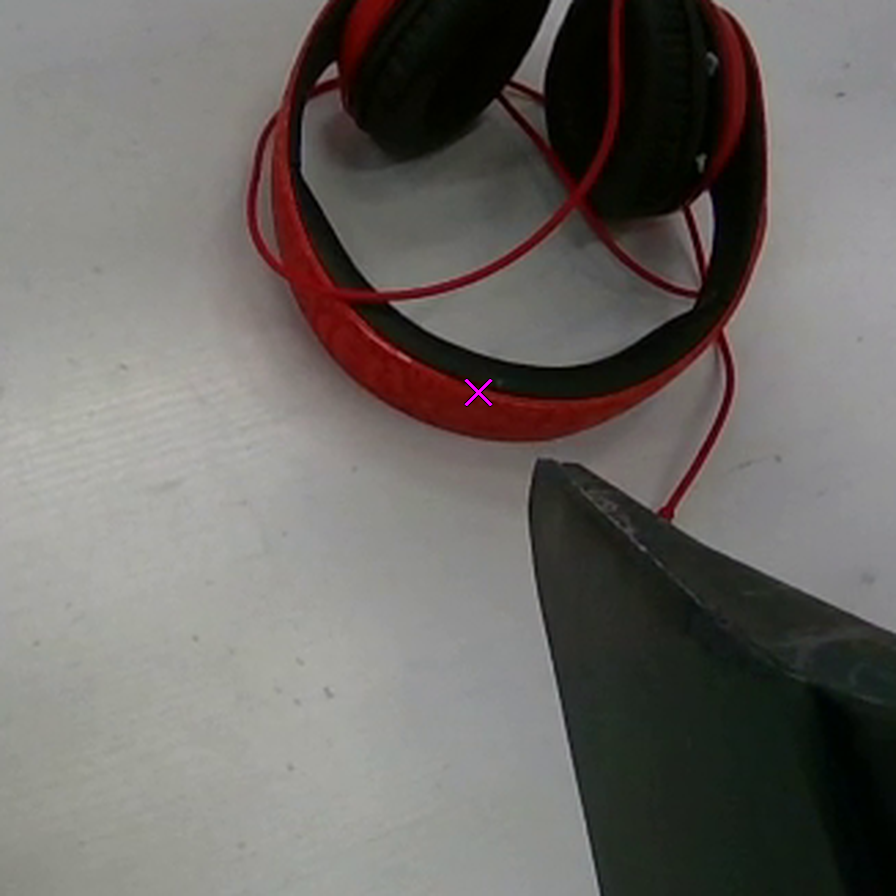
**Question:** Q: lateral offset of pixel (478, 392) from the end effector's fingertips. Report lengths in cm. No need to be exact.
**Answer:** right 6

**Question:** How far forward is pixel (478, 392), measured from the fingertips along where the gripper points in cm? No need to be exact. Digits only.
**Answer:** 12

